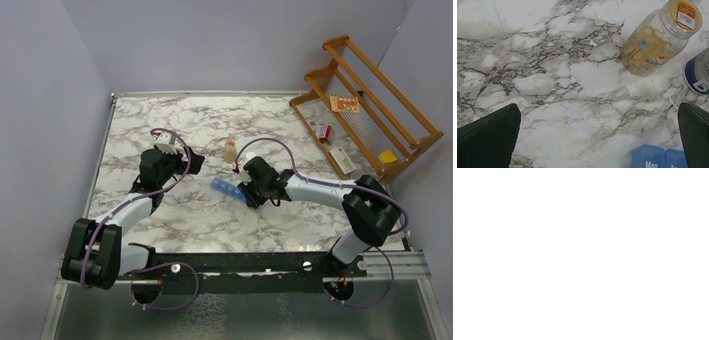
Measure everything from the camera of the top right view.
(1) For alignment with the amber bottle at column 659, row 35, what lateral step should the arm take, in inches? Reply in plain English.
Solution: Measured sideways from the fingers, the position of the amber bottle at column 659, row 35 is 2.1 inches right.
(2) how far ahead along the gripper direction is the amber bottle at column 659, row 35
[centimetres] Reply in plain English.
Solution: The approach-axis offset between the TCP and the amber bottle at column 659, row 35 is 11.2 centimetres.
